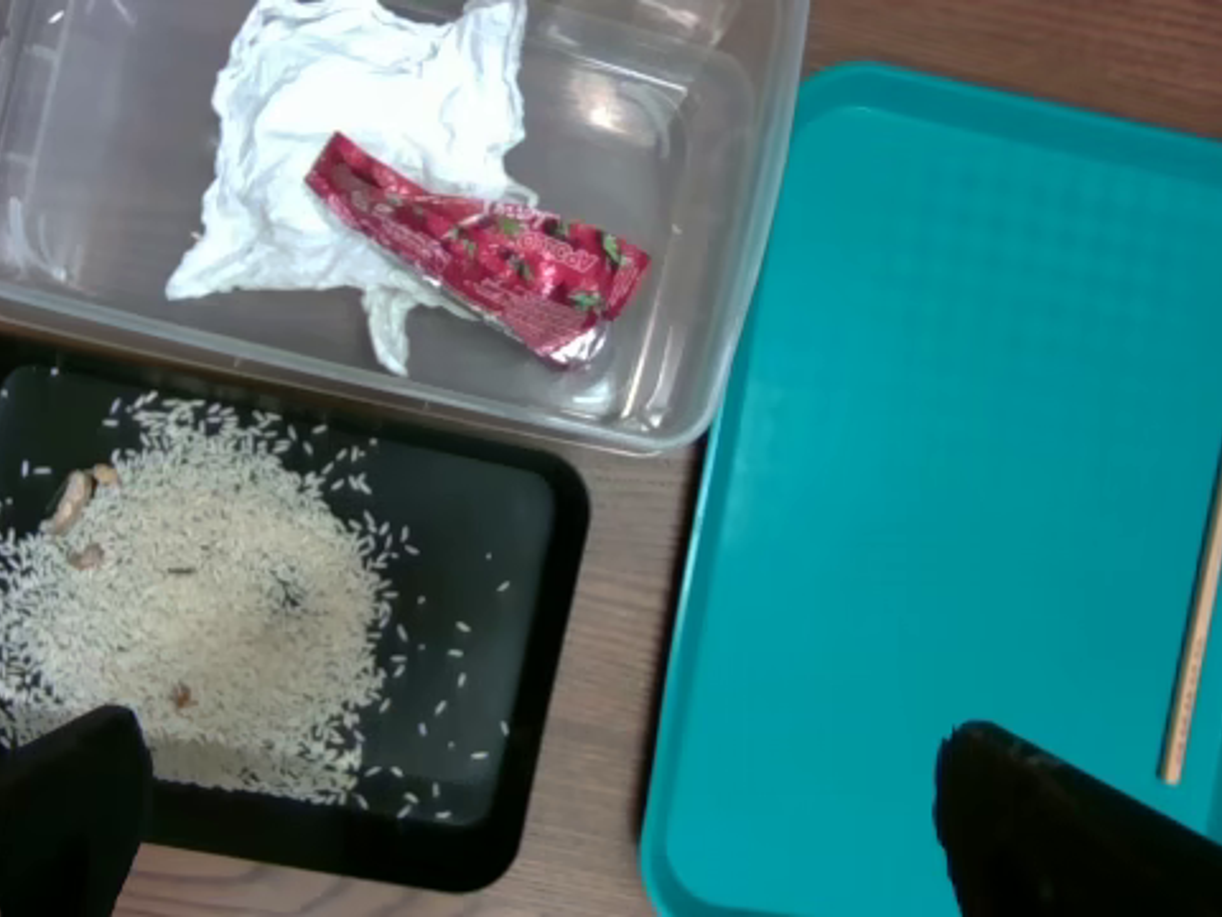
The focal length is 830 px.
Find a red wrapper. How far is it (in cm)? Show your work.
Pixel: (540, 271)
Edges: (316, 164), (617, 315)
Apparent span = √((617 - 316)² + (315 - 164)²) = 337 px
Actual span ≈ 13.2 cm
Distance from the camera = focal length · actual span / apparent span = 830 · 13.2 / 337 = 32.5 cm
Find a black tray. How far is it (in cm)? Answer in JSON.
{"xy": [490, 497], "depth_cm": 37.5}
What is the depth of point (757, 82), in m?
0.30
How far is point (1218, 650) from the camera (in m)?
0.41
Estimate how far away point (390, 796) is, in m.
0.37
